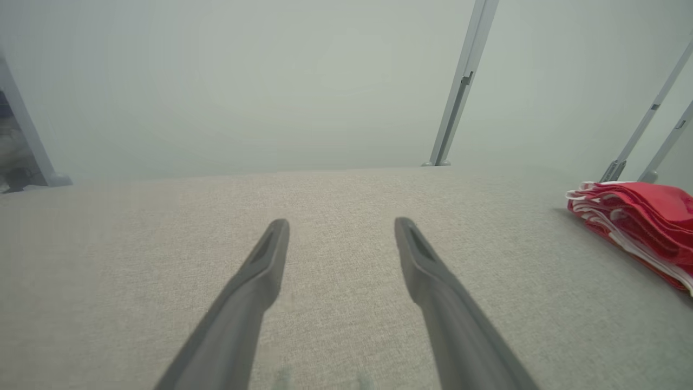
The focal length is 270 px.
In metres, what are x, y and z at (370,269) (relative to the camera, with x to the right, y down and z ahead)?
(0.021, 0.055, 0.236)

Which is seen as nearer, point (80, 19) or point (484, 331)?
point (484, 331)

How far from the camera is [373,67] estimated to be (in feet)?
2.070

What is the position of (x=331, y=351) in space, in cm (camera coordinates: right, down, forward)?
(-1.0, 9.5, 17.4)

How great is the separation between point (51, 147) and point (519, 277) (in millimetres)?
838

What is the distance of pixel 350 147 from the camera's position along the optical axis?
2.371 ft

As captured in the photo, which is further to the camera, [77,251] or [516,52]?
[516,52]

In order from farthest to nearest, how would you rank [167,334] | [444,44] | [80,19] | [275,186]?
1. [444,44]
2. [80,19]
3. [275,186]
4. [167,334]

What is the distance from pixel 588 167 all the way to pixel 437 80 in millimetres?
905

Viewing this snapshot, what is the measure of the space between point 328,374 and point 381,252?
0.118 meters

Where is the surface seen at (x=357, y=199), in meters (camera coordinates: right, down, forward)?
(0.014, -0.010, 0.335)

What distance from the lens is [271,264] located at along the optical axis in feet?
0.256

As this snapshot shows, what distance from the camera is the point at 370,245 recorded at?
26.1 cm

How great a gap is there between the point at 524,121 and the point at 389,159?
0.492 metres

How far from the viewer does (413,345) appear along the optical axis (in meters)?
0.183

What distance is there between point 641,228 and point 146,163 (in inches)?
33.56

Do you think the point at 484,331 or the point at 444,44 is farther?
the point at 444,44

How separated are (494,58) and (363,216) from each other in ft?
2.307

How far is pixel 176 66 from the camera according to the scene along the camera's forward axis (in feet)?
1.677

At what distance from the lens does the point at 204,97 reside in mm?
556

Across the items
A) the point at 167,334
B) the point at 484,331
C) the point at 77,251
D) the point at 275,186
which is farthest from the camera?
the point at 275,186

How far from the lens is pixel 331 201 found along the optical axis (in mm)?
325

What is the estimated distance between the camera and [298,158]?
694 mm
